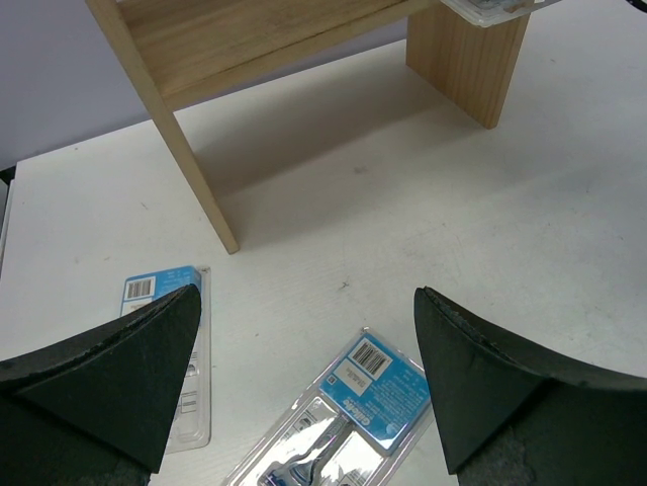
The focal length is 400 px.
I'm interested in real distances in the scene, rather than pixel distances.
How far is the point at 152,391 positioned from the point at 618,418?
4.08 inches

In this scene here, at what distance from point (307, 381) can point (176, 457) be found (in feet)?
0.45

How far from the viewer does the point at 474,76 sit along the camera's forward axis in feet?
1.71

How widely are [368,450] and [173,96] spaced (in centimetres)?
33.3

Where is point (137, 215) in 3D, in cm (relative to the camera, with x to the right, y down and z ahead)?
(-24.7, -4.4, 53.4)

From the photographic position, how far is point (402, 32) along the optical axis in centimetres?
68.5

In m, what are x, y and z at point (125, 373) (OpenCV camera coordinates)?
(-0.047, 0.030, 0.094)

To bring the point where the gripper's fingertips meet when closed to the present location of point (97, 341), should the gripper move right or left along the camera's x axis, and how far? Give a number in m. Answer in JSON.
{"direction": "left", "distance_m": 0.046}

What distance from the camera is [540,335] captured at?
0.38 meters

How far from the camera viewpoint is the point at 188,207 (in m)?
0.53

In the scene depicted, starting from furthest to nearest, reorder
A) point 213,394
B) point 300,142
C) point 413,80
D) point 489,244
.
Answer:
point 413,80
point 300,142
point 489,244
point 213,394

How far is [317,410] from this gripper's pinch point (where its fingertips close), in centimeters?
25.6

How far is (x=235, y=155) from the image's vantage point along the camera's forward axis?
1.888 feet

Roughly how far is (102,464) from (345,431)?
30.2 centimetres

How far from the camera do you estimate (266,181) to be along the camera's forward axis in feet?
1.76

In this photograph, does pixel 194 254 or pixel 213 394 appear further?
pixel 194 254

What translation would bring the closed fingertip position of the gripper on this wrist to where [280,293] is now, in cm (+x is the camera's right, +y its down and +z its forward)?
(-4.0, 3.3, 29.2)

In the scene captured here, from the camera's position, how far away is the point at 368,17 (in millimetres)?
335

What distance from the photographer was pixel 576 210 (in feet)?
1.49

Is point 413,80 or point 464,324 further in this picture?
point 413,80

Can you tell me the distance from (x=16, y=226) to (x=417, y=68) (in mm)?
639

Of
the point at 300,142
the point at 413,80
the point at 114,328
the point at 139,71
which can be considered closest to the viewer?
the point at 114,328

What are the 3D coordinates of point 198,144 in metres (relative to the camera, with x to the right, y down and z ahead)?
(-0.185, -0.156, 0.598)

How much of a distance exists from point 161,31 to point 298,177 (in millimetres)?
234

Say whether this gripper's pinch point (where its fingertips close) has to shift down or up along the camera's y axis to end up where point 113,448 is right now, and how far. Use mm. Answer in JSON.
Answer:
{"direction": "down", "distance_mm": 28}

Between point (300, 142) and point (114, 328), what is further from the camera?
point (300, 142)

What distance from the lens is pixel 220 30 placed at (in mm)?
349
